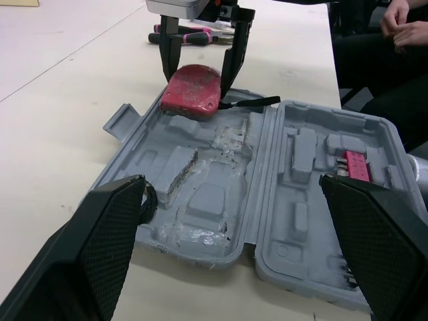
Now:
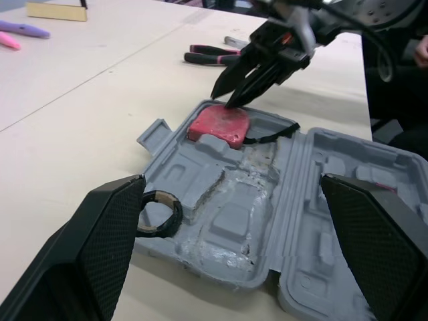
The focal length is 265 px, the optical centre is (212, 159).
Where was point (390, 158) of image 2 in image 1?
[359, 124]
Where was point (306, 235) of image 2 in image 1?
[281, 207]
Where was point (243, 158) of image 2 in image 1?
[216, 137]
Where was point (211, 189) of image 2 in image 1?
[185, 171]
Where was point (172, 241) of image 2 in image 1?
[147, 227]
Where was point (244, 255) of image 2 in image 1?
[221, 233]
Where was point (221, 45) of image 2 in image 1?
[186, 23]
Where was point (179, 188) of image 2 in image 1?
[152, 173]
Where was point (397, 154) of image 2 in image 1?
[365, 119]
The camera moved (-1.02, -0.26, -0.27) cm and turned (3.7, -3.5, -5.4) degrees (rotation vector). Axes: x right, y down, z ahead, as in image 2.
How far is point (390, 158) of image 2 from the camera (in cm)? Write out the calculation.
In image 1: (359, 124)
Lens distortion: small
Corrected for the turn = (359, 124) rotated by (-3.7, 3.5, 5.4) degrees = (382, 155)
Parallax in x = 382 − 390 = -8 px, too small to triangulate
Estimated depth ≈ 27.0 cm
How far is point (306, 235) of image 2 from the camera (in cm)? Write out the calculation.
In image 1: (281, 207)
Lens distortion: small
Corrected for the turn = (281, 207) rotated by (-3.7, 3.5, 5.4) degrees = (294, 233)
Parallax in x = 294 − 306 = -12 px
Pixels from centre = 294 − 212 = 82 px
Depth = (focal length × move right − pixels from centre × move ahead) / parallax = (265 × (-1.02) − 82 × (-0.27)) / (-12) = (-270.3 − (-22.14)) / (-12) = -248.16 / (-12) = 20.7 cm
